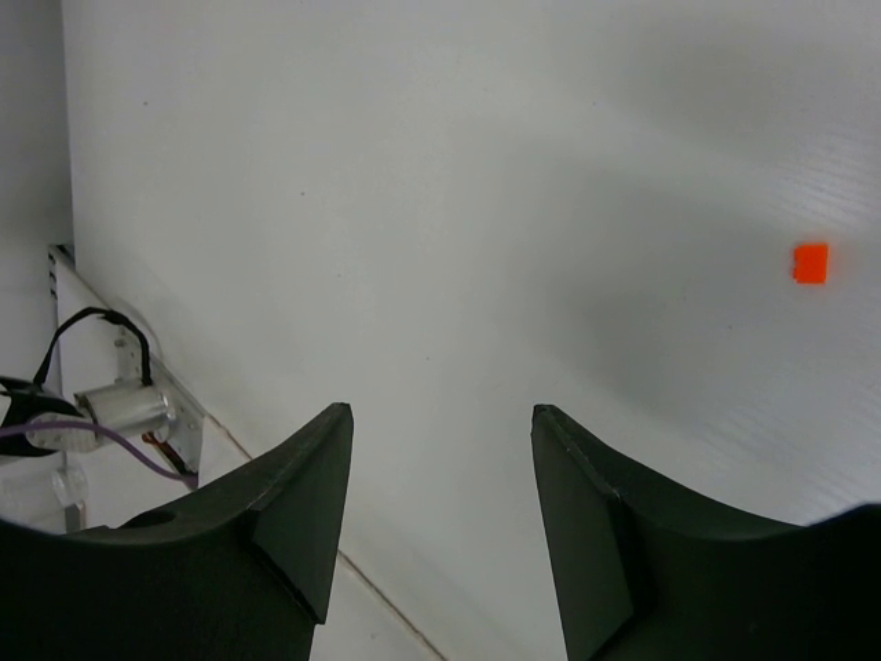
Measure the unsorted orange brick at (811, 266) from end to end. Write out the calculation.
True span ≈ 1.7 cm
Endpoints: (811, 243), (811, 285)
Apparent span = 285 - 243 = 42 px
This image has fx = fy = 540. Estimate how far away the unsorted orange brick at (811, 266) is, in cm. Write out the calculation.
Distance = focal length * true span / apparent span = 540 * 1.7 / 42 = 21.9 cm
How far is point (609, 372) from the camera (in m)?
0.29
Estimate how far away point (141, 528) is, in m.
0.07
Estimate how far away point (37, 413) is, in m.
0.53
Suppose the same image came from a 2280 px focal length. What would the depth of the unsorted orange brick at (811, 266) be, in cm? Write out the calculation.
Distance = focal length * true span / apparent span = 2280 * 1.7 / 42 = 92.3 cm
